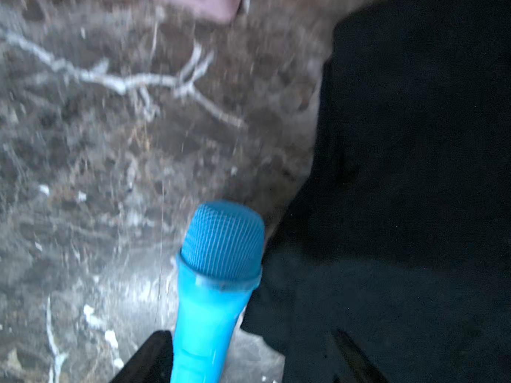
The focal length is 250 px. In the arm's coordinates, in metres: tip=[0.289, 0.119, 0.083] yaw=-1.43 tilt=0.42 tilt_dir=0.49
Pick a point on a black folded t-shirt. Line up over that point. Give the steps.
Black folded t-shirt: at (451, 161)
Where the gripper would land: (256, 295)
Gap right in the picture: about 0.104 m
Gap up in the picture: about 0.066 m
Picture right, in the arm's axes = (cos(yaw), sin(yaw)) = (cos(-1.43), sin(-1.43)) = (0.140, -0.990)
Picture up, in the arm's axes = (-sin(yaw), cos(yaw)) = (0.990, 0.140)
Move = gap right * picture right + gap up * picture up = 0.104 * (0.140, -0.990) + 0.066 * (0.990, 0.140) = (0.080, -0.094) m
Target = tip + move = (0.289, 0.119) + (0.080, -0.094) = (0.369, 0.025) m
Distance to move = sqrt(0.080^2 + (-0.094)^2) = 0.123 m
Already lined up (within 0.02 m)? 0.123 >= 0.02, so no
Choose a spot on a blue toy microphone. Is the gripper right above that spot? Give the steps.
Blue toy microphone: at (220, 258)
Where the gripper would land: (256, 295)
Gap right in the picture: about -0.017 m
Gap up in the picture: about 0.021 m
Picture right, in the arm's axes = (cos(yaw), sin(yaw)) = (cos(-1.43), sin(-1.43)) = (0.140, -0.990)
Picture up, in the arm's axes = (-sin(yaw), cos(yaw)) = (0.990, 0.140)
Move = gap right * picture right + gap up * picture up = -0.017 * (0.140, -0.990) + 0.021 * (0.990, 0.140) = (0.018, 0.020) m
Target = tip + move = (0.289, 0.119) + (0.018, 0.020) = (0.307, 0.139) m
Distance to move = sqrt(0.018^2 + 0.020^2) = 0.027 m
Lined up (within 0.02 m)? 0.027 >= 0.02, so no
